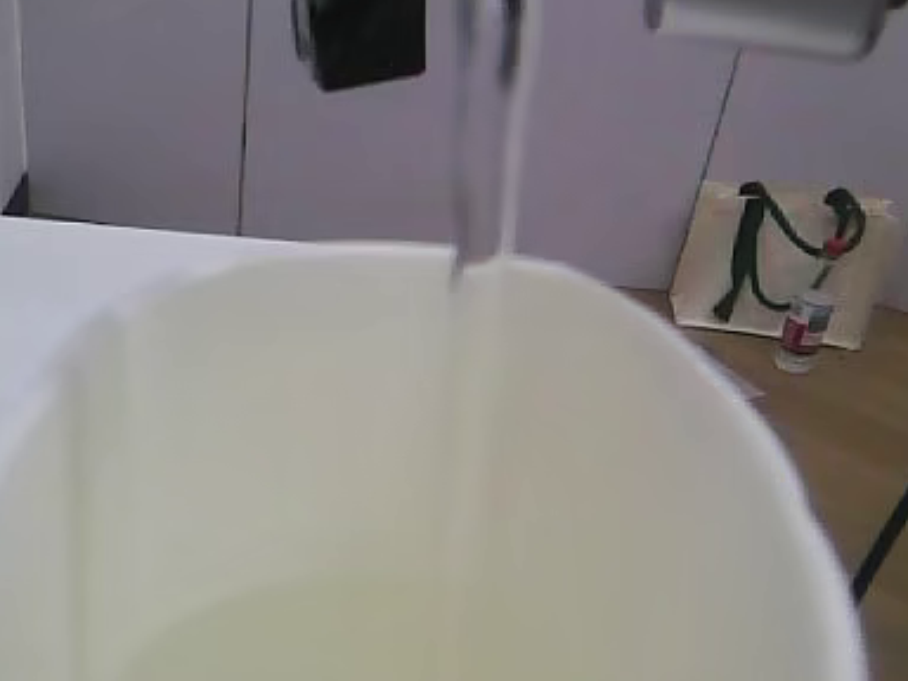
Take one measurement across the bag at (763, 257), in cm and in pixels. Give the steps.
Physical size ≈ 36.8 cm
Edge pixels: (683, 246), (885, 274)
Size in the image = sqrt((885 - 683)^2 + (274 - 246)^2) = 204 px
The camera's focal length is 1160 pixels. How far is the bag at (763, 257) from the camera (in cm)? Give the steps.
Distance = focal length * physical size / size in the image = 1160 * 36.8 / 204 = 209.3 cm
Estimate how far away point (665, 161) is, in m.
2.08
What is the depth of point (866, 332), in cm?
225.0
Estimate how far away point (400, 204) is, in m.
2.04
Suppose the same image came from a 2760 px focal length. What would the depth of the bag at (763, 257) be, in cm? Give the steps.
Distance = focal length * physical size / size in the image = 2760 * 36.8 / 204 = 497.9 cm
